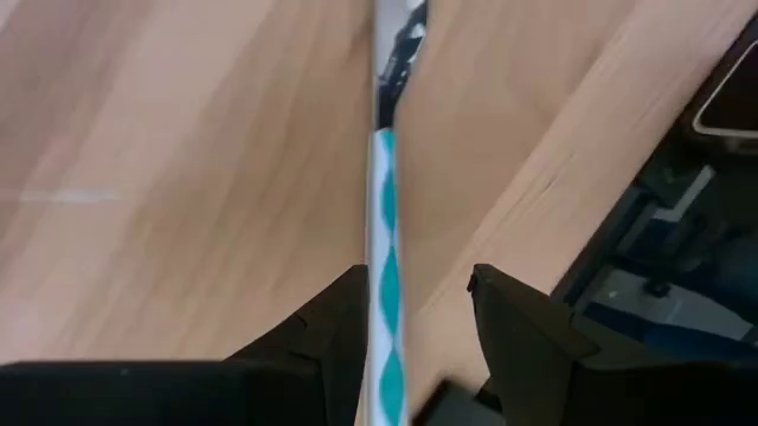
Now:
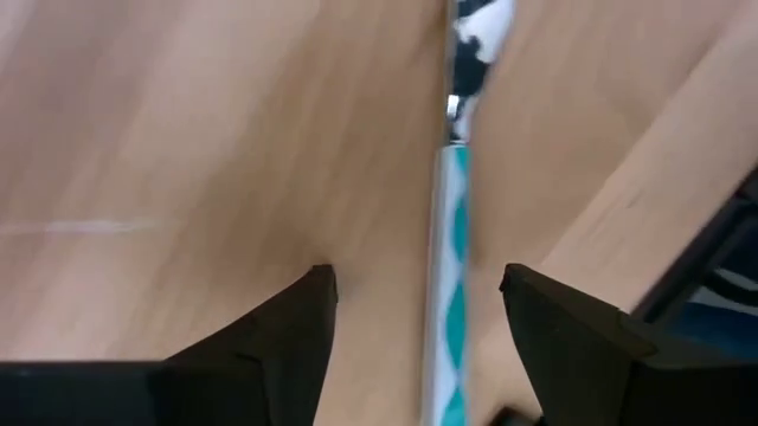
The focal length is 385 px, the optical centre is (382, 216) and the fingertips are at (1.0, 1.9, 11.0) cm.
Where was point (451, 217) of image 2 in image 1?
[382, 189]
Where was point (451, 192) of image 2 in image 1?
[382, 168]
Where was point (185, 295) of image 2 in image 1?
[143, 264]
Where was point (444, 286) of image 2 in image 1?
[378, 253]
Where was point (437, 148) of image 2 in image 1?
[370, 131]
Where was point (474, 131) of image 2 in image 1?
[401, 122]
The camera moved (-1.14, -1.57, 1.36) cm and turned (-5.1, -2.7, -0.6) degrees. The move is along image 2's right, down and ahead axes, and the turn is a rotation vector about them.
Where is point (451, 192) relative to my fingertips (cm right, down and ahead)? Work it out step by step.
Same point in image 1: (382, 168)
Lens distortion: small
Corrected for the turn = (382, 168) rotated by (5.1, 2.7, 0.6) degrees = (401, 133)
Parallax in y = 133 - 192 = -59 px
Pixels from centre = 133 - 216 = -83 px
Depth = (focal length * move down - pixels from centre * move ahead) / parallax = (385 * (-1.57) - (-83) * 1.36) / (-59) = (-604.45 - (-112.88)) / (-59) = -491.57 / (-59) = 8.3 cm
Right of the camera = (x - centre x) * depth / focal length = (451 - 382) * 8.3 / 385 = 1.5 cm
Down from the camera = (y - centre y) * depth / focal length = (192 - 216) * 8.3 / 385 = -0.5 cm
Offset = (right, down, depth) - fingertips = (1.5, -0.5, 8.3) - (1.0, 1.9, 11.0) = (0.5, -2.4, -2.7) cm
If I closed now, would that point be between the fingertips? no
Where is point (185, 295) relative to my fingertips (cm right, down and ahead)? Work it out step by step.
Same point in image 1: (143, 264)
Lens distortion: small
Corrected for the turn = (143, 264) rotated by (5.1, 2.7, 0.6) degrees = (169, 226)
Parallax in y = 226 - 295 = -69 px
Pixels from centre = 226 - 216 = 10 px
Depth = (focal length * move down - pixels from centre * move ahead) / parallax = (385 * (-1.57) - 10 * 1.36) / (-69) = (-604.45 - 13.6) / (-69) = -618.05 / (-69) = 9.0 cm
Right of the camera = (x - centre x) * depth / focal length = (185 - 382) * 9.0 / 385 = -4.6 cm
Down from the camera = (y - centre y) * depth / focal length = (295 - 216) * 9.0 / 385 = 1.8 cm
Offset = (right, down, depth) - fingertips = (-4.6, 1.8, 9.0) - (1.0, 1.9, 11.0) = (-5.6, -0.1, -2.0) cm
If I closed now, would that point be between the fingertips? no
